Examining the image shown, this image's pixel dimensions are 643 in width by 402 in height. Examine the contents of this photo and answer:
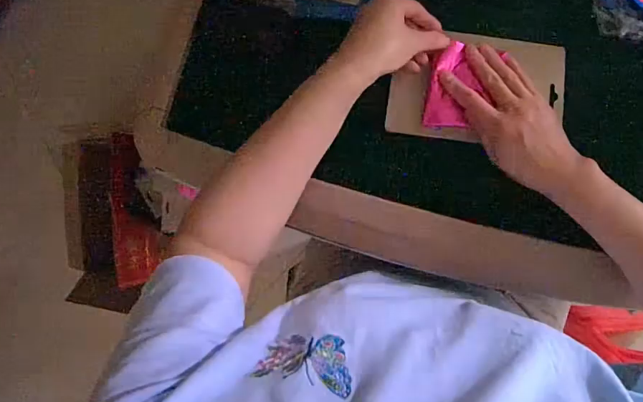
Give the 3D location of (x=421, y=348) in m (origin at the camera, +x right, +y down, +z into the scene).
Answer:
(0.064, 0.104, 0.287)

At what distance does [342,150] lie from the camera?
0.448 meters

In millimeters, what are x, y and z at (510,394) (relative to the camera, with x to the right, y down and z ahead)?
(109, 128, 240)

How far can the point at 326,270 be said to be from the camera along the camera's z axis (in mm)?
584

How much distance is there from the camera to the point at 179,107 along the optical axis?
0.464m

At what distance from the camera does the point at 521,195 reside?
1.261 ft

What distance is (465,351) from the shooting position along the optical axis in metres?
0.286

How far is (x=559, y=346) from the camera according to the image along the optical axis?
28.5 cm

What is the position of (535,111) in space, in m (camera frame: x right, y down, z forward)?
(0.199, -0.080, 0.369)

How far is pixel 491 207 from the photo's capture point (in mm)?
394

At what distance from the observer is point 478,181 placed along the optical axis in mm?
402

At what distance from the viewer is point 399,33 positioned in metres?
0.372
